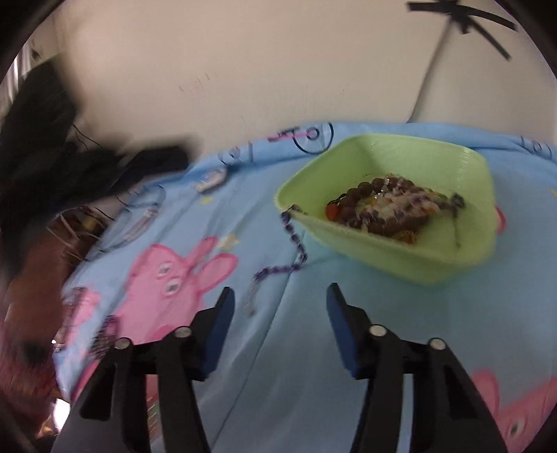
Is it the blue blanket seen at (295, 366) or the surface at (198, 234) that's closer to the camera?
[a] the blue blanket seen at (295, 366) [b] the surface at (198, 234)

a

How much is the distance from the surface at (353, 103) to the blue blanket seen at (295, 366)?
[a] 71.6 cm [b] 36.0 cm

b

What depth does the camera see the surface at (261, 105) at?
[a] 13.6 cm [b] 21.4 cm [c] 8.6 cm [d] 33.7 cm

d

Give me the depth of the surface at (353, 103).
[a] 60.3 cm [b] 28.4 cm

b

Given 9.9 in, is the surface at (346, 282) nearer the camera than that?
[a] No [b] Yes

b

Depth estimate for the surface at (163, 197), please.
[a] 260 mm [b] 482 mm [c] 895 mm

b

